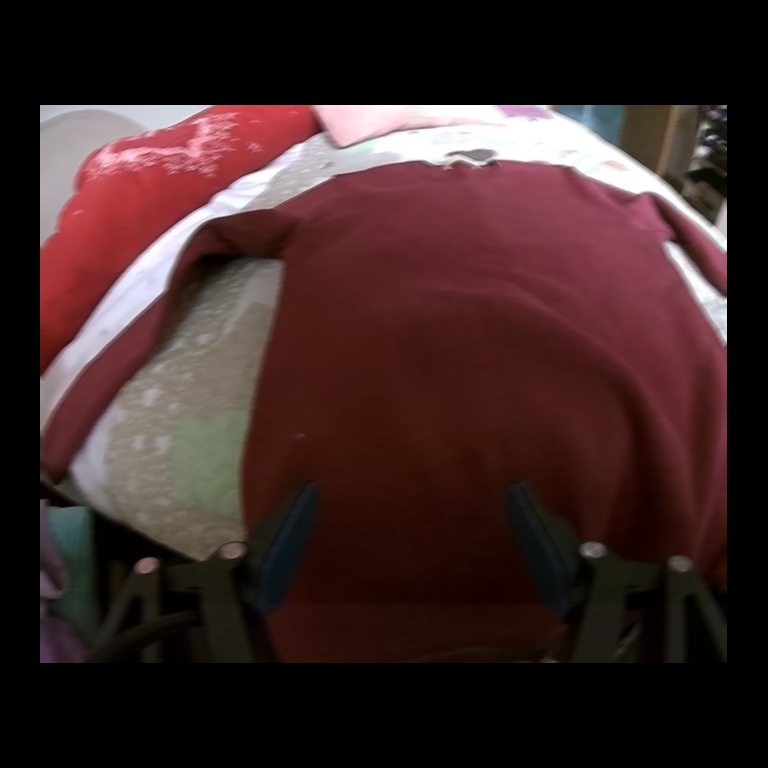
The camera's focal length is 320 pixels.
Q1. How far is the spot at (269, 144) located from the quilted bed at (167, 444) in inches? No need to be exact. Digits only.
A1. 25

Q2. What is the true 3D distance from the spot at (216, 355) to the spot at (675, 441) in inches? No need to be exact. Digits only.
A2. 12

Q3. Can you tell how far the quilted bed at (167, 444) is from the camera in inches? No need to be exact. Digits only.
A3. 7

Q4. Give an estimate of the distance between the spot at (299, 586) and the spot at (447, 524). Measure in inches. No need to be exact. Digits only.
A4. 3

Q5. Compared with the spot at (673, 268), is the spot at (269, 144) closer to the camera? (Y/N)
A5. N

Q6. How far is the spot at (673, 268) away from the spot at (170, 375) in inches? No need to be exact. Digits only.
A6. 18

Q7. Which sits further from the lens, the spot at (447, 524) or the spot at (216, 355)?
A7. spot at (216, 355)

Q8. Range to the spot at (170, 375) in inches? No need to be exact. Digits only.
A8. 8

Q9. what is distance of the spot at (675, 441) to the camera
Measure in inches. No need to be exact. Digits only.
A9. 5

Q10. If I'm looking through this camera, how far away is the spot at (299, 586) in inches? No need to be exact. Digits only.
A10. 5

